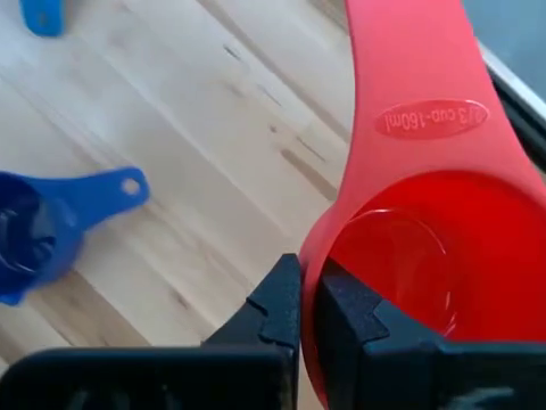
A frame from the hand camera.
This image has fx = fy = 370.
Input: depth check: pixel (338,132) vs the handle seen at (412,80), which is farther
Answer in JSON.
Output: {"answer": "pixel (338,132)"}
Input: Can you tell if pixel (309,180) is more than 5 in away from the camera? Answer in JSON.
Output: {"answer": true}
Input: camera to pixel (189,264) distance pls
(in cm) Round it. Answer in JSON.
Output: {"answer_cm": 29}
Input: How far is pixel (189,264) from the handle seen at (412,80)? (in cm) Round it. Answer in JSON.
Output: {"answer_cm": 24}
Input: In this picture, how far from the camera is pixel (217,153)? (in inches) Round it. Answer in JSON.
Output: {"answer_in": 12}
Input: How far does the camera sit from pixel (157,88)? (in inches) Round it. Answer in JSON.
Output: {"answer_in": 12}
